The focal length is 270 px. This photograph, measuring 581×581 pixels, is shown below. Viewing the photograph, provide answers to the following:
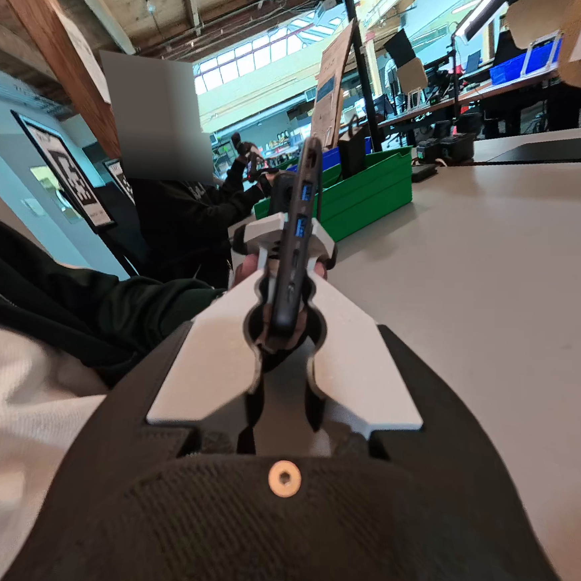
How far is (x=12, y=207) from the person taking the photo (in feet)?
10.269

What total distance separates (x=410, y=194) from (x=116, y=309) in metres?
0.551

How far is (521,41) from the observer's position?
155.0 cm

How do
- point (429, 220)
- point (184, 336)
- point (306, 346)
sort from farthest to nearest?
point (429, 220) > point (306, 346) > point (184, 336)

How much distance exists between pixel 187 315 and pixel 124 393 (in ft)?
0.838

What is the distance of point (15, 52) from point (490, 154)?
560.4cm

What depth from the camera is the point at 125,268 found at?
0.894 meters

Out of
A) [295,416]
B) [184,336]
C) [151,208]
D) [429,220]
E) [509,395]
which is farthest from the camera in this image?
[151,208]

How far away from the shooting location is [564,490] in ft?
0.443

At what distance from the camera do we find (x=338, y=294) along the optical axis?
110mm

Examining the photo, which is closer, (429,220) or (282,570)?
(282,570)

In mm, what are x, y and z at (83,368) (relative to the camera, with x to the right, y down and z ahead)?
(-229, 86, 293)

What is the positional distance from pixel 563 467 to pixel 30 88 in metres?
6.760

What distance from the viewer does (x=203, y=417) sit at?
2.50 inches

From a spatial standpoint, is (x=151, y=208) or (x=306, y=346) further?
(x=151, y=208)

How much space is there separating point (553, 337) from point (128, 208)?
4.950 ft

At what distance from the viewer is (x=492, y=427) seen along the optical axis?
0.169 meters

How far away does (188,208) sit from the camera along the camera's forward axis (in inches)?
39.95

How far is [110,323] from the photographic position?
337mm

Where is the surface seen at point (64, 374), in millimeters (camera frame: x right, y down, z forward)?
(-231, 85, 269)

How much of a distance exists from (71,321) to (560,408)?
429 mm

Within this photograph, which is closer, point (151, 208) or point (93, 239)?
point (151, 208)

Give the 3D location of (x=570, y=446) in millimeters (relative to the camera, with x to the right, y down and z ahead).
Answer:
(152, 85, 148)
